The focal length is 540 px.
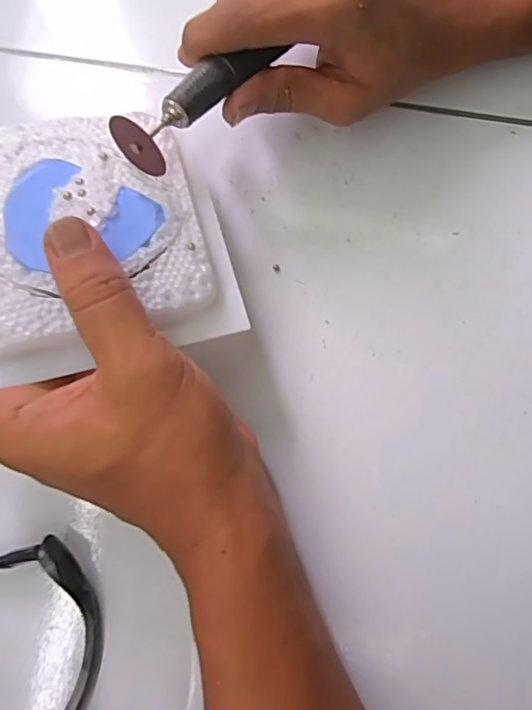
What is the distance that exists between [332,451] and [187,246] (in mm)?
123

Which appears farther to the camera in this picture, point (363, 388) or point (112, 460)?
point (363, 388)

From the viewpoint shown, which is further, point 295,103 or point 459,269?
point 459,269

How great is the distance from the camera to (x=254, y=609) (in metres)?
0.21

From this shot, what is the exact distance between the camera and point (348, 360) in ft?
0.94

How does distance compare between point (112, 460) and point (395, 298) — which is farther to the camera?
point (395, 298)

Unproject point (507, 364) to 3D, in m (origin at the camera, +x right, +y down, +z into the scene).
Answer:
(0.127, 0.003, 0.287)

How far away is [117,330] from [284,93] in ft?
0.47

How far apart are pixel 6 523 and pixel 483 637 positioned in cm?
22.9

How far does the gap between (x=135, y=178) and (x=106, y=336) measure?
0.08 meters

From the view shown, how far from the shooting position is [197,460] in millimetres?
208

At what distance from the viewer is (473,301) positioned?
290mm

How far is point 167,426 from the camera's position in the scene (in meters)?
0.20

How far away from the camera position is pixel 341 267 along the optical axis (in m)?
0.29

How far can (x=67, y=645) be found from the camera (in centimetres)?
27.0

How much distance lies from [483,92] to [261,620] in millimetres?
302

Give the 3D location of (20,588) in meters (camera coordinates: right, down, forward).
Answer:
(-0.111, 0.102, 0.268)

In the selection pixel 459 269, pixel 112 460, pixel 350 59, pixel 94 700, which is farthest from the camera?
pixel 459 269

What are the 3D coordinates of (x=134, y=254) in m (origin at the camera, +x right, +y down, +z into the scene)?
(-0.055, -0.044, 0.228)

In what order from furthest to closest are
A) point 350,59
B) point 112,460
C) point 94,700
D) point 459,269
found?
point 459,269 > point 94,700 > point 350,59 > point 112,460

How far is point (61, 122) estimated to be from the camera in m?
0.24

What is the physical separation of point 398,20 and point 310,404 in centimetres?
19.0

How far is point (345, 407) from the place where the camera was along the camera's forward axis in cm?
28.3
